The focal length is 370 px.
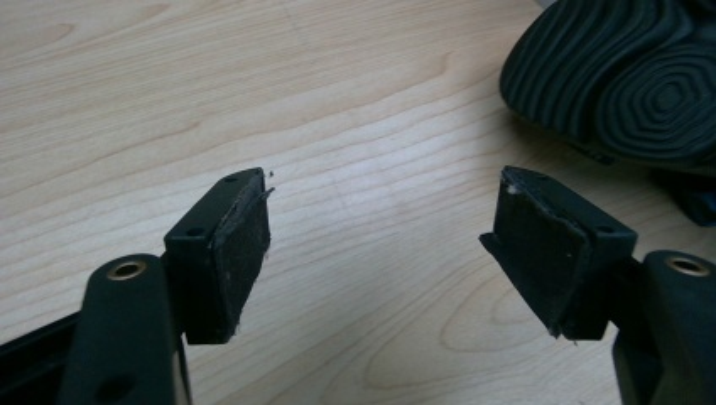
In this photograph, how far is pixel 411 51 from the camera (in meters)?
0.20

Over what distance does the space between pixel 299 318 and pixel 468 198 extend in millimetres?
85

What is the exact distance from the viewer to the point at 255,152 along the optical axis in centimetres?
16.5

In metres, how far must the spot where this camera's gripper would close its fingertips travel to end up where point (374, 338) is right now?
0.06

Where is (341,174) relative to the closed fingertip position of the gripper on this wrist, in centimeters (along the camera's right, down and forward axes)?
(-1.2, -0.8, 5.3)

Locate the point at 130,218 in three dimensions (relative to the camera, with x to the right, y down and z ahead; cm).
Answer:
(-9.2, 0.6, 14.7)

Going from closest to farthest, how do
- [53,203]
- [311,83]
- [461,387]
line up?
[461,387] < [53,203] < [311,83]

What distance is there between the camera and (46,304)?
130 mm

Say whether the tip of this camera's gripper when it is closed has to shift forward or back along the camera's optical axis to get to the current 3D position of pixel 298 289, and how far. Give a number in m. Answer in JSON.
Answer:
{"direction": "forward", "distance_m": 0.029}

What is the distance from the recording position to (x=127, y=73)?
7.27 inches

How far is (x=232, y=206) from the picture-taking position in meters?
0.08

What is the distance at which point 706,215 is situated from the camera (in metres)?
0.15

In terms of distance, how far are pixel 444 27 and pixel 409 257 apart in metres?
0.14

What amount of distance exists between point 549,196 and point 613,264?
0.02 metres

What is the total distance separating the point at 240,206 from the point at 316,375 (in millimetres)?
69

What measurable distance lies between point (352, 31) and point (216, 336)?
0.18 m

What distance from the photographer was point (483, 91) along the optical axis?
18.8cm

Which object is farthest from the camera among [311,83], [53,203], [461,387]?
[311,83]

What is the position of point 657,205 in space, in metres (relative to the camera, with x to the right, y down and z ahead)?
(0.132, 0.001, 0.161)

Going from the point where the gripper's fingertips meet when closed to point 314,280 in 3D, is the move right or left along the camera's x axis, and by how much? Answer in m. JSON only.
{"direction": "left", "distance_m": 0.021}

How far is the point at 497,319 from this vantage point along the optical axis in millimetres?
134

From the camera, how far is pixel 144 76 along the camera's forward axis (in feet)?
0.60

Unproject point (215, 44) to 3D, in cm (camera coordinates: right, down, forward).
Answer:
(-7.7, -8.6, 19.7)

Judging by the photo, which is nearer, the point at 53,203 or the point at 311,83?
the point at 53,203

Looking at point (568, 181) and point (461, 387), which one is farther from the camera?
point (568, 181)

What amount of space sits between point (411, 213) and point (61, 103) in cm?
17.3
